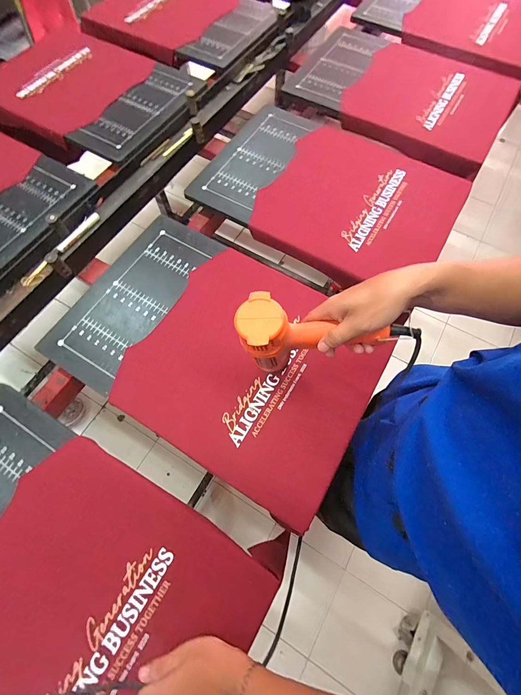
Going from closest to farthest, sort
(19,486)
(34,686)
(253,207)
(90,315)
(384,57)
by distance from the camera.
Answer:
(34,686), (19,486), (90,315), (253,207), (384,57)

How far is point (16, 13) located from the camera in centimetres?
160.9

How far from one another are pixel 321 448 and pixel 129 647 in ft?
1.292

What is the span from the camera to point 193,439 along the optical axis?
52.6cm

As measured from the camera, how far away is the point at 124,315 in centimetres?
61.9

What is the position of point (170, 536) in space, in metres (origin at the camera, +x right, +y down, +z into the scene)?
(-0.142, 0.297, 0.477)

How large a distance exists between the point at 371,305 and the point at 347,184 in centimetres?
56.6

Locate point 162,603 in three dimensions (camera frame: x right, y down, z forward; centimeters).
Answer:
(-14.4, 37.7, 44.5)

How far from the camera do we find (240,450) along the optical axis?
0.520 meters

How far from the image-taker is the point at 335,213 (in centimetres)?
72.2

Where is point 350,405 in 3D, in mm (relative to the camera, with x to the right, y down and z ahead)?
(165, 107, 552)

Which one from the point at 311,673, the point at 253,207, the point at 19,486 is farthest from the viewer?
the point at 311,673

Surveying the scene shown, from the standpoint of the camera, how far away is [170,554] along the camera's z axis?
465 mm

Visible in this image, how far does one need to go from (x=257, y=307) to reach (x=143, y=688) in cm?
49.6

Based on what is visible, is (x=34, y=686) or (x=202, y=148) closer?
(x=34, y=686)

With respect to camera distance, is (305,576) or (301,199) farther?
(305,576)

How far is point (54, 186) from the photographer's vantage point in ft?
2.490

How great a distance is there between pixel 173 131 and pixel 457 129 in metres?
0.814

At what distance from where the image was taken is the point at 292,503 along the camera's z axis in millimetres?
494

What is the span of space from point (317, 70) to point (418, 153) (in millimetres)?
440

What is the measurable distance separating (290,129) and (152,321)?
675 millimetres

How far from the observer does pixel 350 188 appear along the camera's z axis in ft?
2.468

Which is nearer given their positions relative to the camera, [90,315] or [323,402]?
[323,402]
